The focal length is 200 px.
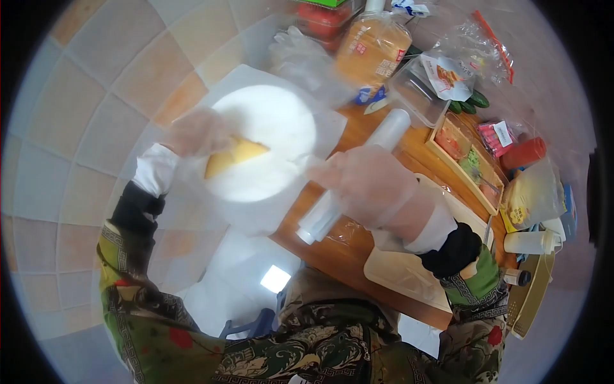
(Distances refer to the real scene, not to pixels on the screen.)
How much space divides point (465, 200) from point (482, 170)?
4.06 inches

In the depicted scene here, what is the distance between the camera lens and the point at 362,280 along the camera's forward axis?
0.34 m

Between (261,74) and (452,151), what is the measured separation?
0.46 meters

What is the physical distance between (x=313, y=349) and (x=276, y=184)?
268 millimetres

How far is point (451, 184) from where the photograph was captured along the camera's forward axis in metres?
0.35

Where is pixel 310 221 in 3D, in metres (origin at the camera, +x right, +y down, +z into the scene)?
(0.013, 0.038, 0.323)

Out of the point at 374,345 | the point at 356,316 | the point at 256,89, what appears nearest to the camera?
the point at 374,345

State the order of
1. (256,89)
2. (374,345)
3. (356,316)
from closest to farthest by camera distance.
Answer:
(374,345) < (356,316) < (256,89)

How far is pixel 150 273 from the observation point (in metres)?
0.52

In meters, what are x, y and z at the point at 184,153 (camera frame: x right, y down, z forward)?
(-0.153, -0.058, 0.221)

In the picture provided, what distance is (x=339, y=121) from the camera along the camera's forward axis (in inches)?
14.44

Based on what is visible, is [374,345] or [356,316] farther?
[356,316]

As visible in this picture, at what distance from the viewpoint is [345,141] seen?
390 mm

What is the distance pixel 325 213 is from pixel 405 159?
20.6cm

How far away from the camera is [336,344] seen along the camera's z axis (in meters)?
0.20

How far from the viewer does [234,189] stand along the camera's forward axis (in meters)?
0.35

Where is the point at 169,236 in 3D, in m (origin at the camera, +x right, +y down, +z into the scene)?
(-0.470, 0.138, 0.575)

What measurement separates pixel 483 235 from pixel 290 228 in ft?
1.59

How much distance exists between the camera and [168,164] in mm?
200

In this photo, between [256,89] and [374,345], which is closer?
[374,345]

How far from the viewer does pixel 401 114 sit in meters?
0.34

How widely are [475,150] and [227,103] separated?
1.984 ft

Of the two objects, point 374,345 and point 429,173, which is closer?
point 374,345
